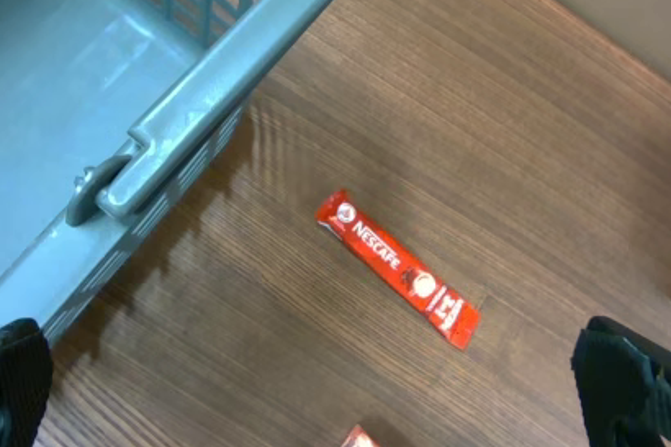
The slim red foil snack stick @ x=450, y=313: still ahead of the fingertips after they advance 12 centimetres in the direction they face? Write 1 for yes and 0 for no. 1
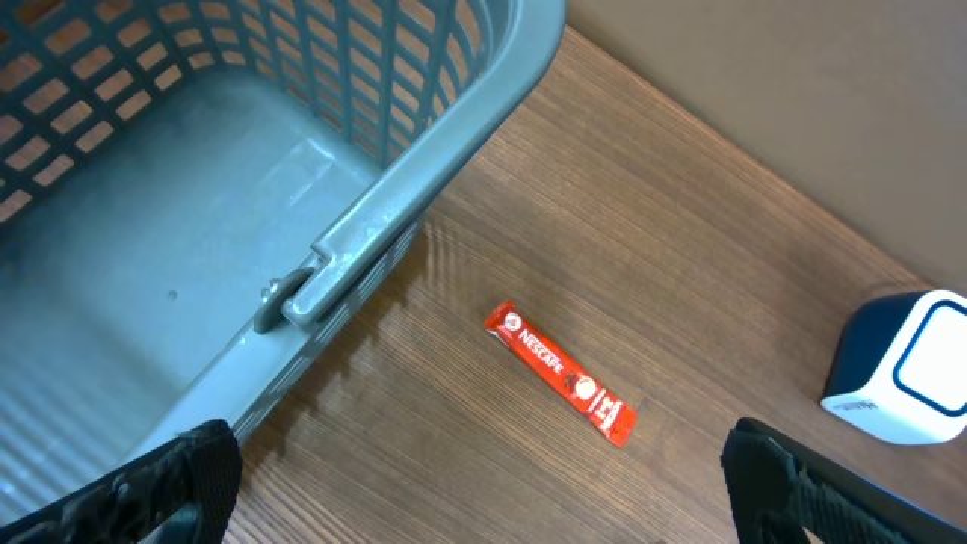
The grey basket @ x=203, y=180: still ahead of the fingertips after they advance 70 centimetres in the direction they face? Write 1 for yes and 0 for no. 0
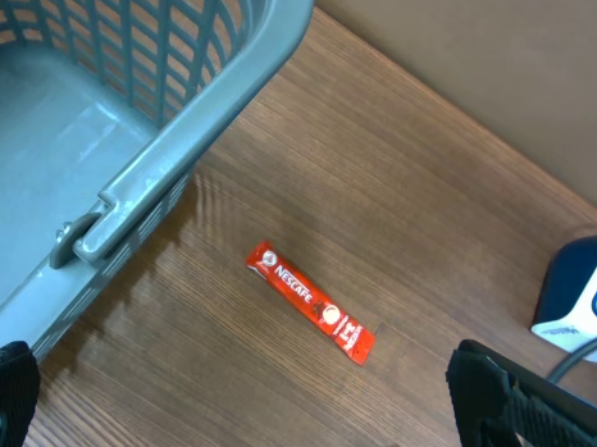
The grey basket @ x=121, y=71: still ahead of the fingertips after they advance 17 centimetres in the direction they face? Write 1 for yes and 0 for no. 1
